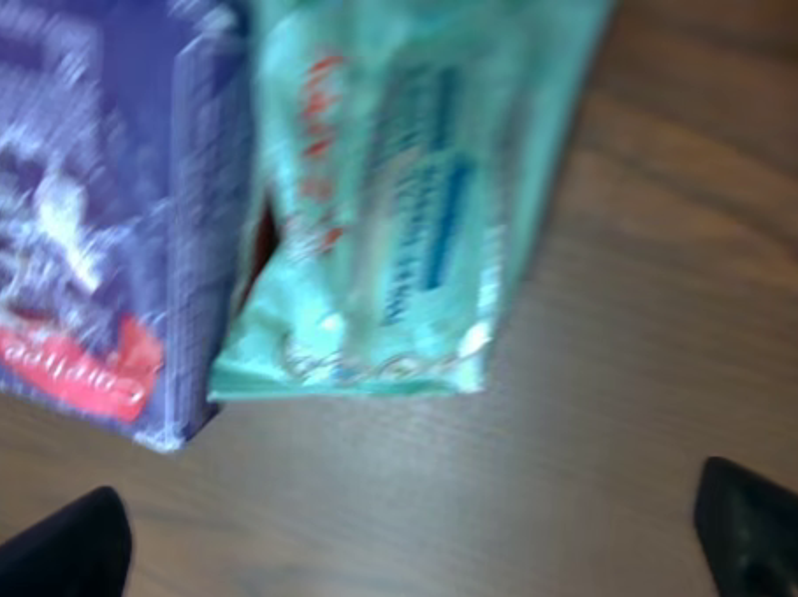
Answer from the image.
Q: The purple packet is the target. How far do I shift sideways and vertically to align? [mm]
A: That's 73 mm left and 57 mm up.
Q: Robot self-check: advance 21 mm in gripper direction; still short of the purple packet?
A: yes
